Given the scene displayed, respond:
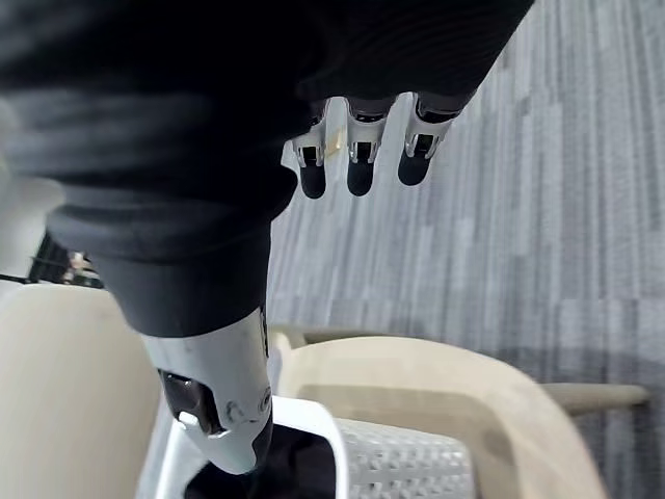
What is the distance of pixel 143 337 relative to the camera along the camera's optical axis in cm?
6.0

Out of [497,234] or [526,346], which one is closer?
[526,346]

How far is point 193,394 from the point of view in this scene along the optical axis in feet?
0.213

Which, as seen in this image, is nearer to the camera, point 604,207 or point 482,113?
point 604,207

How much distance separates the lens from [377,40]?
2.04 inches

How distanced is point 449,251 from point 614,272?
1.068 feet

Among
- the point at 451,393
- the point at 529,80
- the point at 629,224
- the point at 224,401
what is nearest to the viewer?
the point at 224,401

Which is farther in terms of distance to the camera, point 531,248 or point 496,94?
point 496,94

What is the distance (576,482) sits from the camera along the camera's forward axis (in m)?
0.177

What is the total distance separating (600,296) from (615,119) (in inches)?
13.88

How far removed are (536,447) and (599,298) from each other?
476 millimetres

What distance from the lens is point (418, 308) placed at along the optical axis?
2.681 ft

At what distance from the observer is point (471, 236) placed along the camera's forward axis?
2.482ft

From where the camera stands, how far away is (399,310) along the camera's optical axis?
0.862m

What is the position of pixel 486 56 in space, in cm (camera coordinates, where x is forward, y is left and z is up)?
(6.5, -3.4, 4.3)

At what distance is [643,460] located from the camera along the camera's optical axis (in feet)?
1.401

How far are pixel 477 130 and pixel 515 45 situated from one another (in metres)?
0.239

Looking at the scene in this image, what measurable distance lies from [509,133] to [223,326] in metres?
0.901

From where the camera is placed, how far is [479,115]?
839 mm

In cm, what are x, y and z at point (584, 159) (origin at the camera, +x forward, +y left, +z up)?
(61.0, -51.6, 20.2)

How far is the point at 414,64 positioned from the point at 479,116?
945 mm

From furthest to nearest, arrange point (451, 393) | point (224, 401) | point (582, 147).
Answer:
point (582, 147)
point (451, 393)
point (224, 401)

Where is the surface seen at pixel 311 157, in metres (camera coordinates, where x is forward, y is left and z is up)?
(0.162, 0.007, 0.054)
